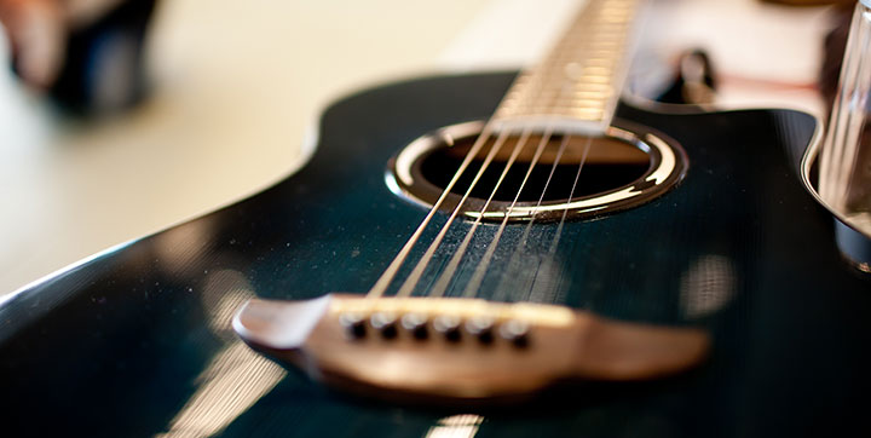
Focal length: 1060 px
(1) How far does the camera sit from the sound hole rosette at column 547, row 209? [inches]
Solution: 16.9 inches
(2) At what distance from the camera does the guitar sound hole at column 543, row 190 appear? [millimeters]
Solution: 463 millimeters
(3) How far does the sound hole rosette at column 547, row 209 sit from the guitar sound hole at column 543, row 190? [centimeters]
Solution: 3.5 centimeters
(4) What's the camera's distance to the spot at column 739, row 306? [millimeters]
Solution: 368 millimeters
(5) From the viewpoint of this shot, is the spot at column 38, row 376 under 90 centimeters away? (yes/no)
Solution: yes
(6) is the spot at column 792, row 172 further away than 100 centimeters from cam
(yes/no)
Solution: no
